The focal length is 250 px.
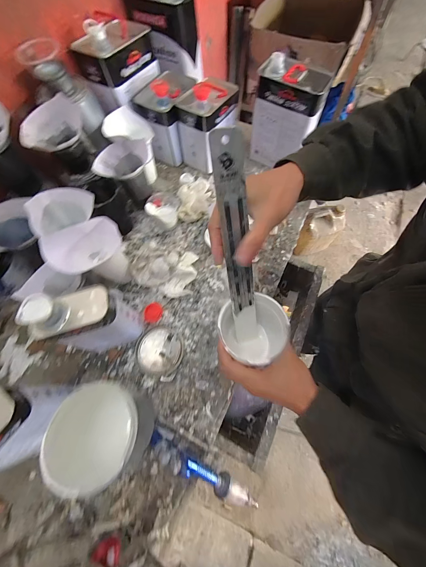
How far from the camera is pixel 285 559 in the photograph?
114.1cm

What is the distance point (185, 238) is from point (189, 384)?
1.109ft

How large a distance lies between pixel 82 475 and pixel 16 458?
0.794 feet

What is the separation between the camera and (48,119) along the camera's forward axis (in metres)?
0.505

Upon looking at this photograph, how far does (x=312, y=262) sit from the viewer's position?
1500 millimetres

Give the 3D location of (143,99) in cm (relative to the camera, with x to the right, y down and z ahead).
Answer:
(-17.1, -47.0, 58.3)

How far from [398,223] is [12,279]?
199.7cm

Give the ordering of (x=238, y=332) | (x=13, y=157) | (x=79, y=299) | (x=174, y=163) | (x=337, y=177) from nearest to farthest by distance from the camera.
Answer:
1. (x=337, y=177)
2. (x=238, y=332)
3. (x=79, y=299)
4. (x=13, y=157)
5. (x=174, y=163)

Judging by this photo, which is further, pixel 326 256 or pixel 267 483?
pixel 326 256

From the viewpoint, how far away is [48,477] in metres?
0.304

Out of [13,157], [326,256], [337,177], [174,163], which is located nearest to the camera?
[337,177]

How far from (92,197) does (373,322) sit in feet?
1.787

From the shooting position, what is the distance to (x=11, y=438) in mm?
423

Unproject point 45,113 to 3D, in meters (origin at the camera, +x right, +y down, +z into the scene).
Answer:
(-0.336, -0.352, 0.495)

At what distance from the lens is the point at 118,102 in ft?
1.928

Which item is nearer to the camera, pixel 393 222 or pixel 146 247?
pixel 146 247

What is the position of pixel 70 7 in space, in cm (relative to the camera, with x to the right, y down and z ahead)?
(-30.6, -60.2, 48.5)

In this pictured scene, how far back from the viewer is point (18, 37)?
1.405ft

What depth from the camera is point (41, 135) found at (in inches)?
20.77

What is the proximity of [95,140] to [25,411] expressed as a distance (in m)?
0.562

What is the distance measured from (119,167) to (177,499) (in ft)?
2.215

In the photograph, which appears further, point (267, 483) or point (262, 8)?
point (267, 483)

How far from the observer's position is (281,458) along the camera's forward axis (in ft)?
4.152
